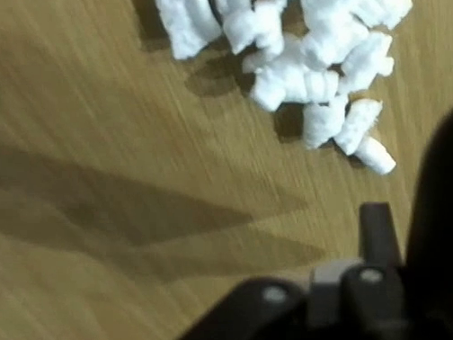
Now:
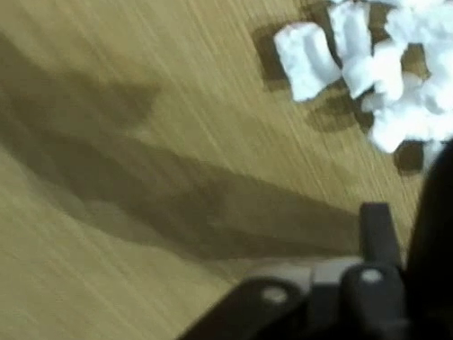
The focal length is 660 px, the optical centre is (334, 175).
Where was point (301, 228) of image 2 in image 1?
[182, 203]
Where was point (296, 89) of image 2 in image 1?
[176, 46]
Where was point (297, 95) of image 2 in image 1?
[176, 54]
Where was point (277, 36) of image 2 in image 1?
out of view
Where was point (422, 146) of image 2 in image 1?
[302, 108]
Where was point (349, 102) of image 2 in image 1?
[229, 63]
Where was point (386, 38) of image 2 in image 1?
out of view
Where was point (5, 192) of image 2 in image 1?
out of view
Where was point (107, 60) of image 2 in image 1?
out of view
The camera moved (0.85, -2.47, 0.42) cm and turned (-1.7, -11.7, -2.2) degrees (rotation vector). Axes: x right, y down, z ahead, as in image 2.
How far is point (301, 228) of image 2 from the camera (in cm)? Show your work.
Same point in image 1: (182, 203)
Lens distortion: small
Corrected for the turn = (182, 203) rotated by (1.7, 11.7, 2.2) degrees = (319, 180)
Shift in y = 180 - 228 = -48 px
Pixels from centre = 180 - 175 = 5 px
Depth = (focal length * move down - pixels from centre * move ahead) / shift = (660 * (-2.47) - 5 * 0.42) / (-48) = (-1630.2 - 2.1) / (-48) = -1632.3 / (-48) = 34.0 cm
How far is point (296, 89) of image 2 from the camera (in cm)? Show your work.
Same point in image 1: (176, 46)
Lens distortion: small
Corrected for the turn = (176, 46) rotated by (1.7, 11.7, 2.2) degrees = (318, 26)
Shift in y = 26 - 89 = -63 px
Pixels from centre = 26 - 175 = -149 px
Depth = (focal length * move down - pixels from centre * move ahead) / shift = (660 * (-2.47) - (-149) * 0.42) / (-63) = (-1630.2 - (-62.58)) / (-63) = -1567.62 / (-63) = 24.9 cm
